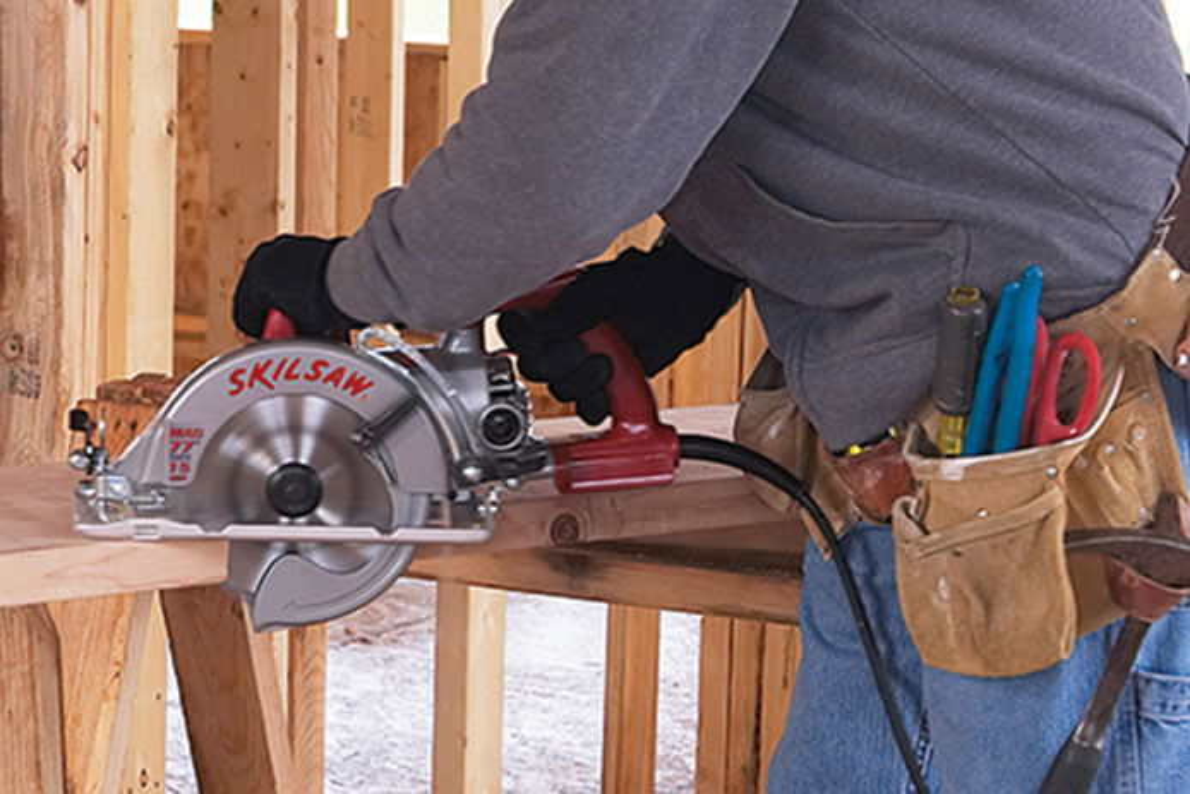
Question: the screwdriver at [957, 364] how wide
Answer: 0.03 m

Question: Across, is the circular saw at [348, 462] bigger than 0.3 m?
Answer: No

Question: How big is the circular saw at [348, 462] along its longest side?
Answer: 0.43 m

